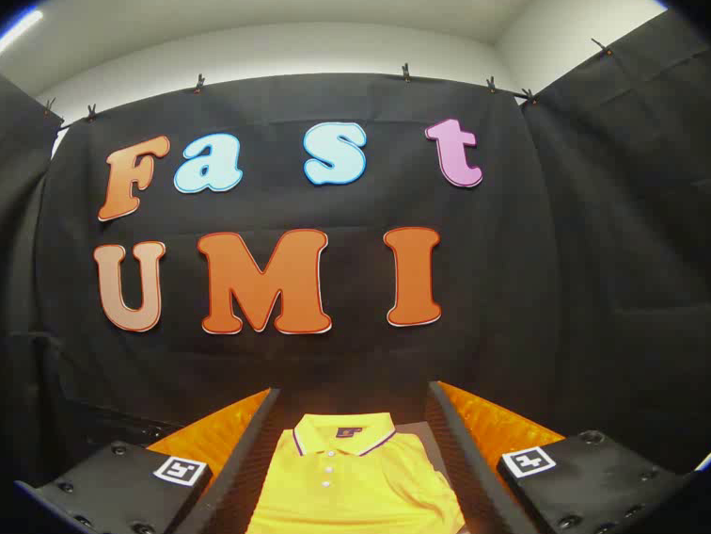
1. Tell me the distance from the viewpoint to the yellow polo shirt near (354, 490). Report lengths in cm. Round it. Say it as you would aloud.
Twenty-nine centimetres.
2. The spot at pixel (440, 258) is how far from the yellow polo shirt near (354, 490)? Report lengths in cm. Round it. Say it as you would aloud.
Eighty-one centimetres.
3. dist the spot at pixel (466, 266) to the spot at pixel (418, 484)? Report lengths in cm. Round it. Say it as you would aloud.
Eighty centimetres.
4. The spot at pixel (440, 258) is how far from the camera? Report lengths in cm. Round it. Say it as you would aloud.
Ninety-six centimetres.
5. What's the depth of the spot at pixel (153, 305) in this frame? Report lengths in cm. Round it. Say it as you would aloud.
Eighty-two centimetres.
